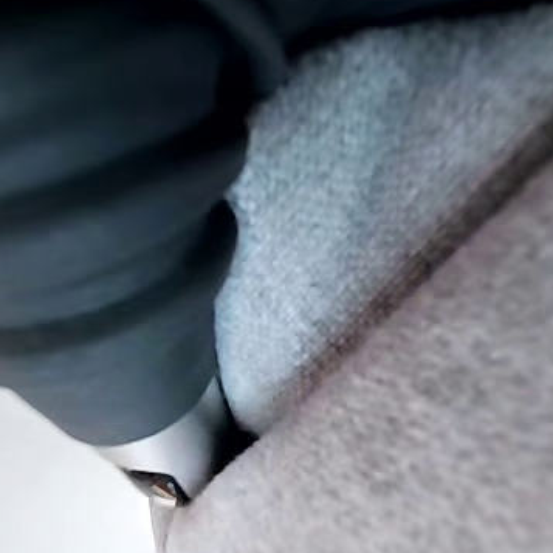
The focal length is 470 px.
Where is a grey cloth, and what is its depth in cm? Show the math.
Pixel: (401, 132)
Edges: (377, 31), (521, 182)
Size in the image = sqrt((521 - 377)^2 + (182 - 31)^2) = 209 px
Physical size ≈ 2.6 cm
Distance = focal length * physical size / size in the image = 470 * 2.6 / 209 = 5.8 cm
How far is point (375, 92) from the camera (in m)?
0.061
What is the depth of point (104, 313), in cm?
5.9
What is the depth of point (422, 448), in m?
0.060
